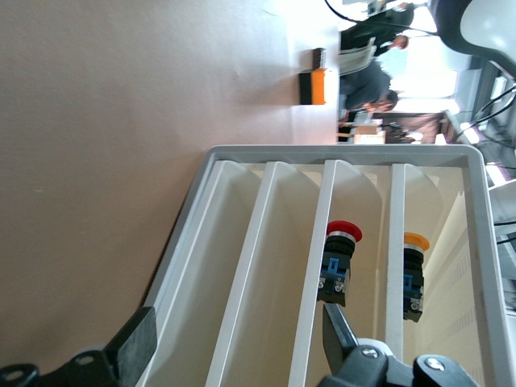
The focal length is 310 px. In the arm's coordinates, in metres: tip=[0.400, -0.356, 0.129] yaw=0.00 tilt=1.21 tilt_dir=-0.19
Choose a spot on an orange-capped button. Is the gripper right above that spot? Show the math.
Orange-capped button: at (414, 270)
Where the gripper would land: (58, 272)
Error right in the picture ≈ 0.167 m
Error up in the picture ≈ -0.042 m
Picture right, in the arm's axes = (cos(yaw), sin(yaw)) = (cos(0.00), sin(0.00)) = (1.000, 0.000)
Picture up, in the arm's axes = (-sin(yaw), cos(yaw)) = (0.000, 1.000)
Move = error right * picture right + error up * picture up = 0.167 * (1.000, 0.000) + (-0.042) * (0.000, 1.000) = (0.167, -0.042) m
New position = tip + move = (0.400, -0.356) + (0.167, -0.042) = (0.567, -0.398) m
Length of the move = sqrt(0.167^2 + (-0.042)^2) = 0.172 m
Lined up (within 0.02 m)? 0.172 >= 0.02, so no
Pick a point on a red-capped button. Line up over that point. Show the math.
Red-capped button: at (339, 262)
Where the gripper would land: (58, 272)
Error right in the picture ≈ 0.143 m
Error up in the picture ≈ -0.033 m (as if seen from straight overhead; perspective puts the point's pixel above the landing spot)
Picture right, in the arm's axes = (cos(yaw), sin(yaw)) = (cos(0.00), sin(0.00)) = (1.000, 0.000)
Picture up, in the arm's axes = (-sin(yaw), cos(yaw)) = (0.000, 1.000)
Move = error right * picture right + error up * picture up = 0.143 * (1.000, 0.000) + (-0.033) * (0.000, 1.000) = (0.143, -0.033) m
New position = tip + move = (0.400, -0.356) + (0.143, -0.033) = (0.543, -0.389) m
Length of the move = sqrt(0.143^2 + (-0.033)^2) = 0.147 m
Lined up to begin with (within 0.02 m)? 0.147 >= 0.02, so no
